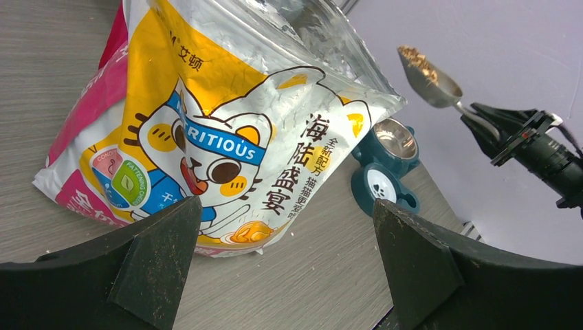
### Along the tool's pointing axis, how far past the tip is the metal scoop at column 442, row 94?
Around 320 mm forward.

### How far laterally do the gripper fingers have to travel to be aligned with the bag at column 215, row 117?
It's 47 mm to the left.

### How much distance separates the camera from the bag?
It's 198 mm away.

